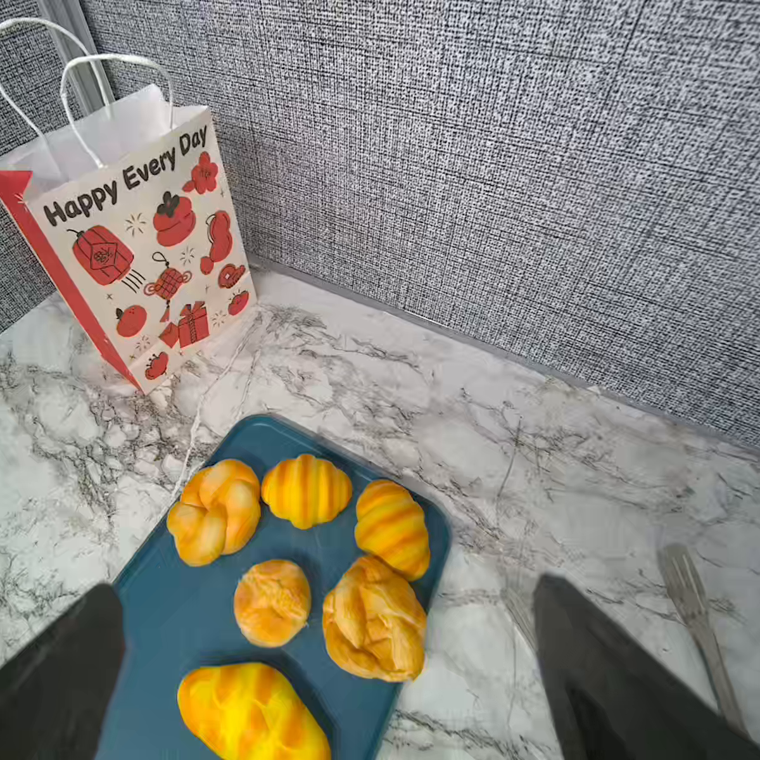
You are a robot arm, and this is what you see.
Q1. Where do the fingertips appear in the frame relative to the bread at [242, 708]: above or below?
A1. Above.

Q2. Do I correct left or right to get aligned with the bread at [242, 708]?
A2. left

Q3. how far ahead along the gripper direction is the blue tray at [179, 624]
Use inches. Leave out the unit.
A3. 7.5

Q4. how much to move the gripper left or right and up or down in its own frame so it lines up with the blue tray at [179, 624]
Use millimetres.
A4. left 139, then down 286

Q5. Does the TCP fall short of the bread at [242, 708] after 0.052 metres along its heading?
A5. Yes.

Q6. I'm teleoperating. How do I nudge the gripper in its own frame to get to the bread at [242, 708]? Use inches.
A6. left 2.6, then down 10.7, then forward 4.7

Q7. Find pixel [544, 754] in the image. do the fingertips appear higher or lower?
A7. Higher.

